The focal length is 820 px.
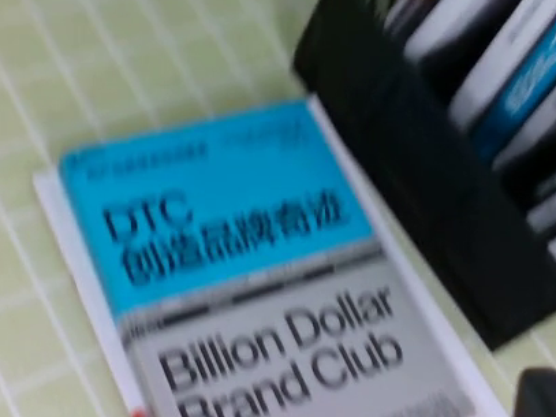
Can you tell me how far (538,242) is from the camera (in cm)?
47.5

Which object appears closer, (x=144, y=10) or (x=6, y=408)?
(x=6, y=408)

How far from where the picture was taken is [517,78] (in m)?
0.52

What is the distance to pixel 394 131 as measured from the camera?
548mm

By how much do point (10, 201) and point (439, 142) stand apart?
0.27 m

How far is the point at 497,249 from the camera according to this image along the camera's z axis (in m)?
0.51

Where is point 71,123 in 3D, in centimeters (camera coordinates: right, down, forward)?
(-13.4, -5.5, 53.2)

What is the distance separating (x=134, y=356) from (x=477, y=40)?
29.4cm

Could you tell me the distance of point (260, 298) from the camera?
477mm

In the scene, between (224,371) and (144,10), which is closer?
(224,371)

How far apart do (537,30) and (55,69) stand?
0.31 metres

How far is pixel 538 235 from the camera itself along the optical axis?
0.48 metres

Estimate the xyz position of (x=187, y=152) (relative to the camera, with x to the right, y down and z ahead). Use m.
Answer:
(-0.056, -0.035, 0.510)

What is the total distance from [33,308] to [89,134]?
0.409 feet

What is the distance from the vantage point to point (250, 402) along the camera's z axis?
0.45 m

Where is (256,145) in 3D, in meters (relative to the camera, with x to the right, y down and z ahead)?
(-0.014, -0.040, 0.527)

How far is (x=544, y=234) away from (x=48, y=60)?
0.34 meters

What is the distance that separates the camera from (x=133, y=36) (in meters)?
0.58

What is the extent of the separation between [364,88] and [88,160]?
192 mm

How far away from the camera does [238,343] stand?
0.46 m
